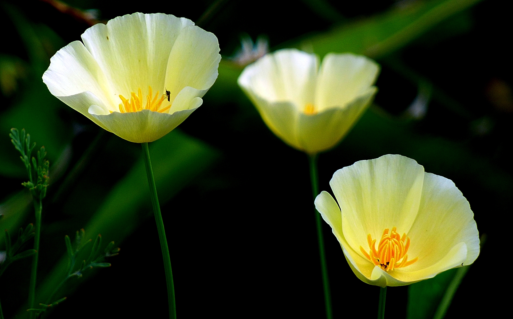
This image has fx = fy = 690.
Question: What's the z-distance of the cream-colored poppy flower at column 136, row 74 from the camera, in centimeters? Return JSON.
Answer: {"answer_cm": 19.8}

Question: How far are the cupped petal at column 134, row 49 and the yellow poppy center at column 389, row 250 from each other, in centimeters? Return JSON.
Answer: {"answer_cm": 9.2}

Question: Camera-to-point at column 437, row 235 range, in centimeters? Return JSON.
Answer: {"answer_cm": 19.0}

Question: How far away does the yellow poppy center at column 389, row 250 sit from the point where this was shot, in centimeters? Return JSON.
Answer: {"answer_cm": 19.2}

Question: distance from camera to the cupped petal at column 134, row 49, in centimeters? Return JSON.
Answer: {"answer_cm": 19.5}

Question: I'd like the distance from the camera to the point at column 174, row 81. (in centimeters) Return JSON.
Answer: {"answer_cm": 19.4}

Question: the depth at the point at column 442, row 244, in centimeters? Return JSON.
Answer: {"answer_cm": 18.8}

